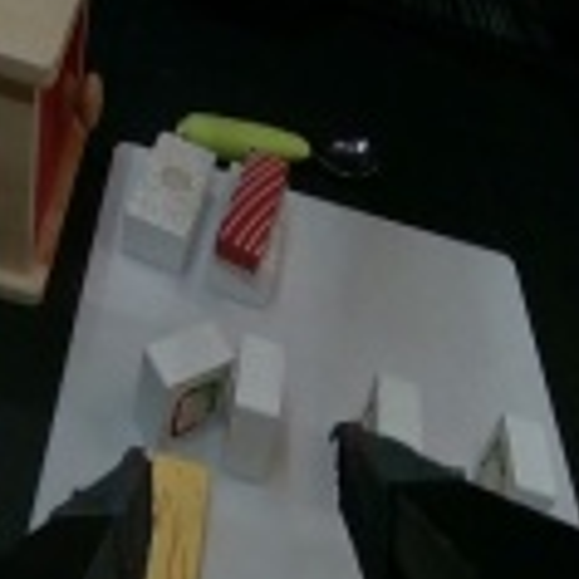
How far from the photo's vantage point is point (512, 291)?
523mm

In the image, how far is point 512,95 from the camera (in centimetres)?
68.8

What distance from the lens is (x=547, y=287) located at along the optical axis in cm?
53.9

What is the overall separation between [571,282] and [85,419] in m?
0.352

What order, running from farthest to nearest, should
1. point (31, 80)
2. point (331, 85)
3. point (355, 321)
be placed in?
point (331, 85) → point (355, 321) → point (31, 80)

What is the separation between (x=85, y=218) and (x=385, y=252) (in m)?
0.191

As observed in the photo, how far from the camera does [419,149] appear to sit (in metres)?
0.597

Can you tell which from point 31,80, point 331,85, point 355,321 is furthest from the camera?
point 331,85

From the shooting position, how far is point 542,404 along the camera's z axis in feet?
1.530

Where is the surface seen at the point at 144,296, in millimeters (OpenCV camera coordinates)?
(-80, 3, 424)

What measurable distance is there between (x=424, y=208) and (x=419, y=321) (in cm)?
9.5

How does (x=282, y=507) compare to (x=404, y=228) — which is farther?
(x=404, y=228)

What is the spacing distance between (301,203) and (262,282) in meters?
0.091

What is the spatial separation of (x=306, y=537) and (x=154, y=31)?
344mm

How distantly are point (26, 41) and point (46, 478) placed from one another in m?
0.148

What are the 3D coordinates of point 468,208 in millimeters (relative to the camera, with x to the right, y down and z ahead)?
(128, -43, 569)

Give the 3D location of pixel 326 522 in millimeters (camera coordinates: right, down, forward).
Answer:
(18, 85, 372)

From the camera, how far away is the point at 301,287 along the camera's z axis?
46.7 cm

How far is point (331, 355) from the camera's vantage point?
1.443 feet

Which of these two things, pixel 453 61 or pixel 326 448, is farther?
pixel 453 61

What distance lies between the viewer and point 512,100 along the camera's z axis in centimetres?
68.2

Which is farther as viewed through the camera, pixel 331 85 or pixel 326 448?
pixel 331 85

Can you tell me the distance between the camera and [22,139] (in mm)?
357
